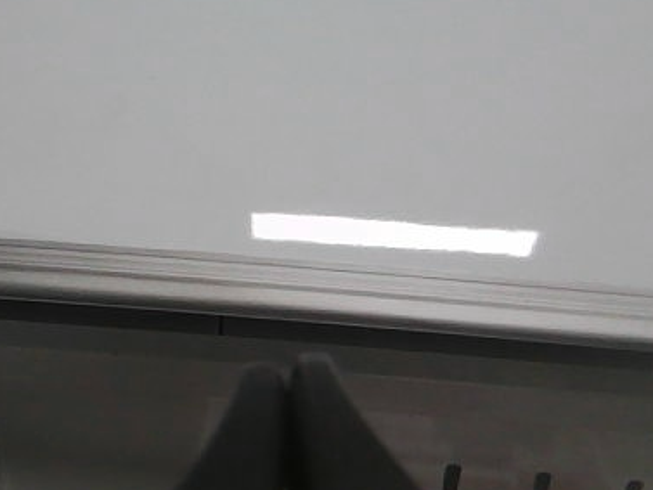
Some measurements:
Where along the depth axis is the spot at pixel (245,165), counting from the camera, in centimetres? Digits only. 30.5
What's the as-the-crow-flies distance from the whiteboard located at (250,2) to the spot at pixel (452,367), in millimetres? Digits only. 155
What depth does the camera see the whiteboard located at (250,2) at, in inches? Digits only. 12.2
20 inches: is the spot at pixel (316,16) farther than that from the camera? Nope.
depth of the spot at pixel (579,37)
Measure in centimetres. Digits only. 30.9
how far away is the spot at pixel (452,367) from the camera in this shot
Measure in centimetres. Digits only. 32.0
